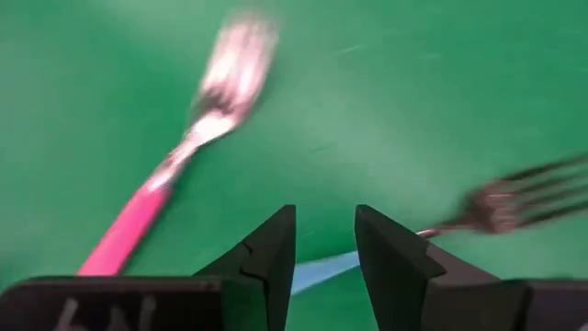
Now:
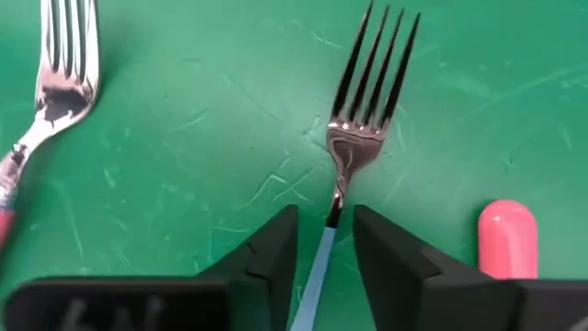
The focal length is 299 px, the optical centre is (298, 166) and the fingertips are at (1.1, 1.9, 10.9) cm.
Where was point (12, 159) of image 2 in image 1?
[173, 159]
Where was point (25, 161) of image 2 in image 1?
[181, 162]
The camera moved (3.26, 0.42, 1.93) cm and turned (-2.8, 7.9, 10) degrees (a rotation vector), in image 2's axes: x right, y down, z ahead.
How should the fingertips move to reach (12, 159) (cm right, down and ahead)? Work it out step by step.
Match in image 1: (173, 159)
Lens distortion: small
Without the rotation = (173, 159) rotated by (2.8, -7.9, -10) degrees = (121, 171)
Parallax in x = 121 - 12 = 109 px
Pixels from centre = 121 - 298 = -177 px
Depth = (focal length · move right - pixels from centre · move ahead) / parallax = (299 · 3.26 - (-177) · 1.93) / 109 = (974.74 - (-341.61)) / 109 = 1316.35 / 109 = 12.1 cm
Right of the camera ≈ -11.8 cm
Down from the camera ≈ -0.3 cm
From the fingertips = (right, down, depth) - fingertips = (-11.8, -0.3, 12.1) - (1.1, 1.9, 10.9) = (-12.9, -2.2, 1.2) cm
Would the fingertips close on that exact spot? no
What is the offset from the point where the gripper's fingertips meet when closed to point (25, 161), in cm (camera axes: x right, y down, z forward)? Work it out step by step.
Match in image 1: (181, 162)
Lens distortion: small
Without the rotation = (181, 162) rotated by (2.8, -7.9, -10) degrees = (130, 172)
Parallax in x = 130 - 25 = 105 px
Pixels from centre = 130 - 298 = -168 px
Depth = (focal length · move right - pixels from centre · move ahead) / parallax = (299 · 3.26 - (-168) · 1.93) / 105 = (974.74 - (-324.24)) / 105 = 1298.98 / 105 = 12.4 cm
Right of the camera ≈ -11.5 cm
Down from the camera ≈ -0.2 cm
From the fingertips = (right, down, depth) - fingertips = (-11.5, -0.2, 12.4) - (1.1, 1.9, 10.9) = (-12.6, -2.1, 1.5) cm
Would the fingertips close on that exact spot? no
